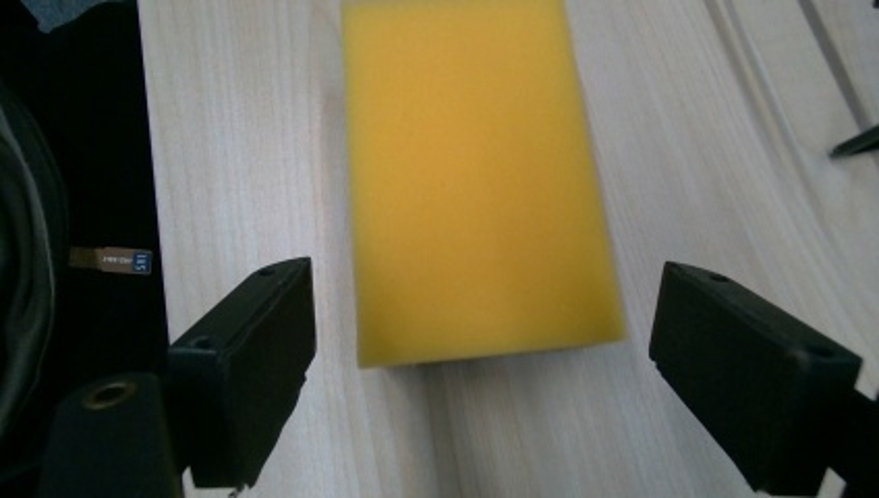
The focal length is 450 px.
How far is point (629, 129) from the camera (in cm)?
16.4
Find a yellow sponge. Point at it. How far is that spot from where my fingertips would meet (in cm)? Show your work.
Where the fingertips would meet: at (474, 275), depth ≈ 11.2 cm
Yellow sponge: at (486, 279), depth ≈ 11.9 cm
Forward = object depth − fingertip depth = 11.9 − 11.2 = 0.7 cm
Right of the fingertips ≈ 0.4 cm
Down from the fingertips ≈ 0.2 cm
Total distance = √(forward² + right² + down²) = √(0.7² + 0.4² + 0.2²) = 0.8 cm
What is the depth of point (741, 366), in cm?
6.4
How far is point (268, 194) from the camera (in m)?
0.161
